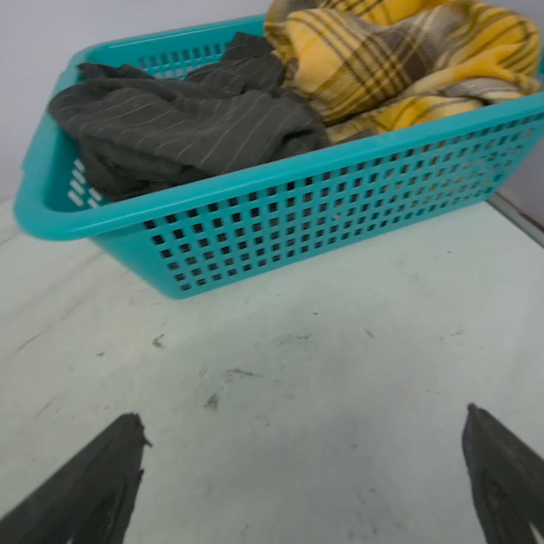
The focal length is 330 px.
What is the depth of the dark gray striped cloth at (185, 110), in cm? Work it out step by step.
Actual span ~ 15.2 cm
Endpoints: (72, 139), (280, 86)
Apparent span = sqrt((280 - 72)**2 + (139 - 86)**2) = 215 px
Distance = focal length * actual span / apparent span = 330 * 15.2 / 215 = 23.3 cm
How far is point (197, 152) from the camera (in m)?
0.19
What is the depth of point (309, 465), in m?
0.17
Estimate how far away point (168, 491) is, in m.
0.17
